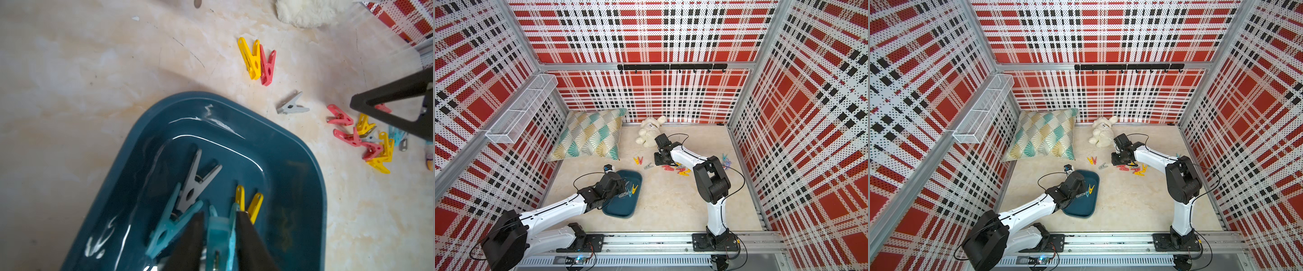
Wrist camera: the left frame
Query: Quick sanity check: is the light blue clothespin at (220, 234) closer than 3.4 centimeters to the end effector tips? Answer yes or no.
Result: yes
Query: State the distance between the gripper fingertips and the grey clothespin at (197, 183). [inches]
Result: roughly 2.1 inches
